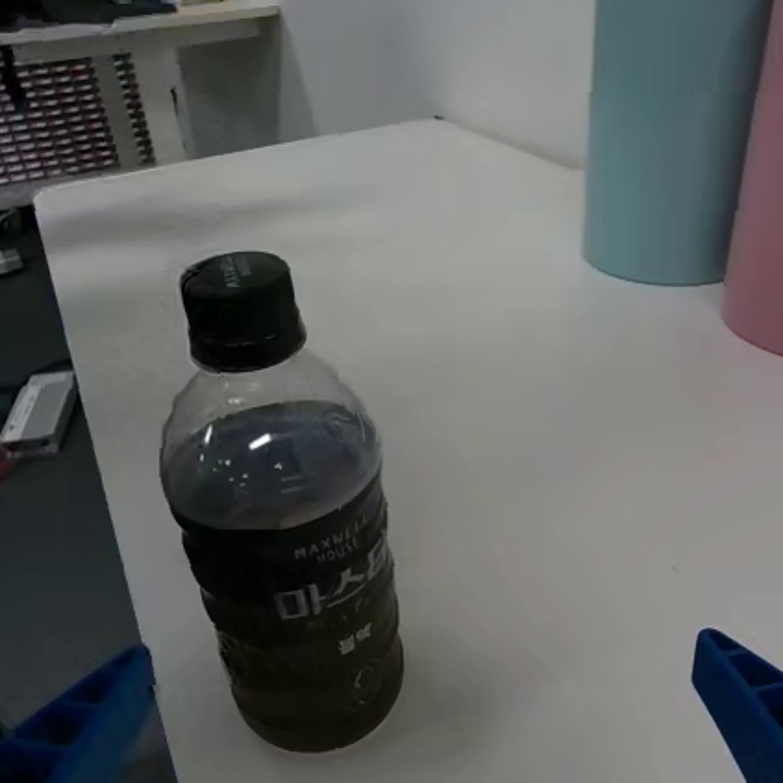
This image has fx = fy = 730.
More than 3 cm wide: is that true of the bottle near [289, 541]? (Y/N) Y
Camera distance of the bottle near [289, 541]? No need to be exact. 21 cm
